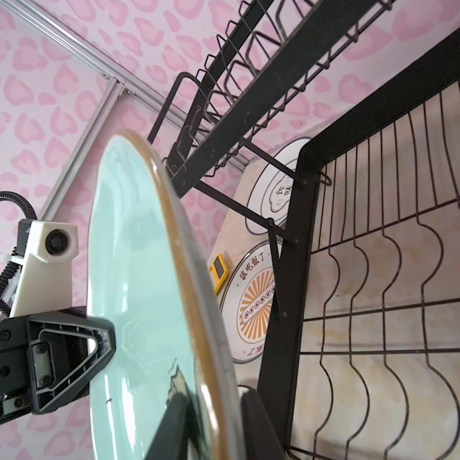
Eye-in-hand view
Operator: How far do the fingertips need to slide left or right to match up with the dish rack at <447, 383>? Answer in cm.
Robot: Right by 17.8 cm
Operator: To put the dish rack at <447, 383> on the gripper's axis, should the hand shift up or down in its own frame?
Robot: Down
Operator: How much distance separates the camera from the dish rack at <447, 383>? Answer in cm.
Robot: 22.0 cm
